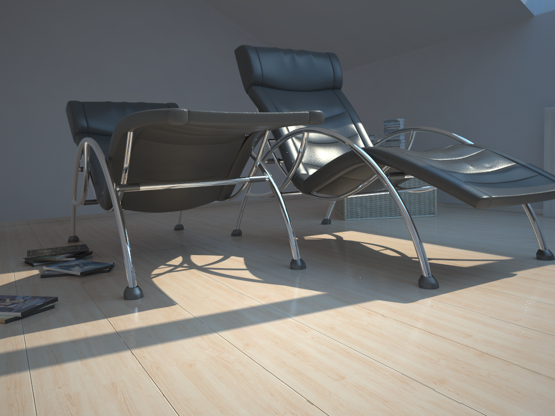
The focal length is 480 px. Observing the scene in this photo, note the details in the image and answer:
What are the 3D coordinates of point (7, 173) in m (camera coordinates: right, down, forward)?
(-2.51, -0.33, 4.47)

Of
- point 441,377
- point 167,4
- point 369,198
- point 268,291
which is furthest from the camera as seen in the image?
point 167,4

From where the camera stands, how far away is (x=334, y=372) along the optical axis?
115cm

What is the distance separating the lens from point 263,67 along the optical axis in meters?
3.04

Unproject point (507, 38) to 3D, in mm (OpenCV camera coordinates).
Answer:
(1829, -1346, 3821)

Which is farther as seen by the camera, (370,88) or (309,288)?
(370,88)

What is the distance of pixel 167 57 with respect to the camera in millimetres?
5145

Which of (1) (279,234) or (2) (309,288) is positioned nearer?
(2) (309,288)

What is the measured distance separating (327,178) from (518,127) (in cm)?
222

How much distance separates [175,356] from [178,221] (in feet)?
8.13

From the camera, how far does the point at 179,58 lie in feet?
17.1

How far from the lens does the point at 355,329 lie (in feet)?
4.68

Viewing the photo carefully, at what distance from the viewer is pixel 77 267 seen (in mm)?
2336

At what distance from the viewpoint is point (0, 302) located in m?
1.78

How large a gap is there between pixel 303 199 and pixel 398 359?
480cm

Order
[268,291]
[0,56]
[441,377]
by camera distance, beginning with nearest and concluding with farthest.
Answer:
[441,377], [268,291], [0,56]

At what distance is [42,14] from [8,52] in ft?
1.58

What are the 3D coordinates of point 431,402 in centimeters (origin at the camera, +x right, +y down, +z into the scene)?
(32, 40, 99)

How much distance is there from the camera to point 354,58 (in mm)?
5251

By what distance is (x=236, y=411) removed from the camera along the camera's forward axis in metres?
0.99

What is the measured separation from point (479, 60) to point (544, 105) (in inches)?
28.2

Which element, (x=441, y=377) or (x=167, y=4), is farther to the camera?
(x=167, y=4)

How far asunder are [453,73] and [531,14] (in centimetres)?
80
